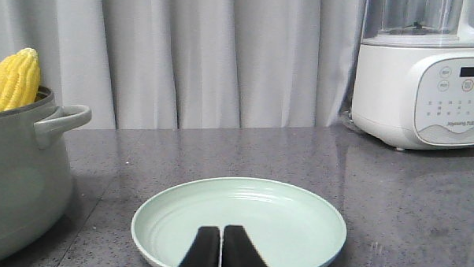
In the approach direction, what's the distance between the fingertips and the green plate located at (285, 217)? About 25.8 cm along the axis.
